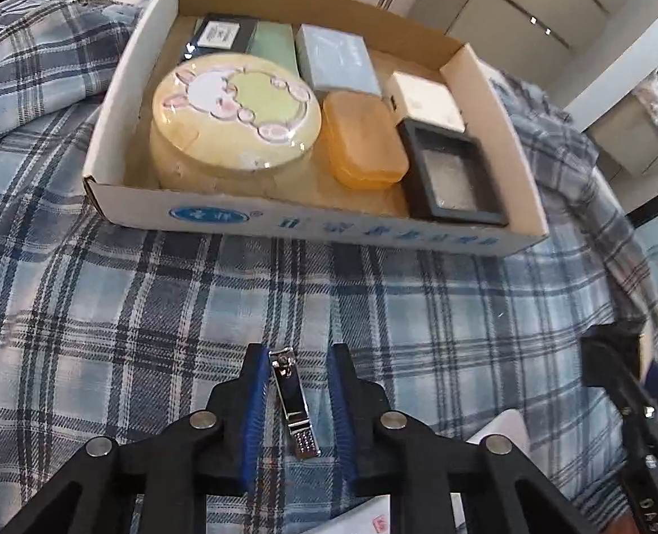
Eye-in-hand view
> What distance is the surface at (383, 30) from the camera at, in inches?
8.8 inches
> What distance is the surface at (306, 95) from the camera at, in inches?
5.3 inches
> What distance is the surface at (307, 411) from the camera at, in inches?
5.2 inches
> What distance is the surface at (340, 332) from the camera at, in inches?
6.1 inches
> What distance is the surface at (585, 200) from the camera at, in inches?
10.1 inches
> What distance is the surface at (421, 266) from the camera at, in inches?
7.4 inches
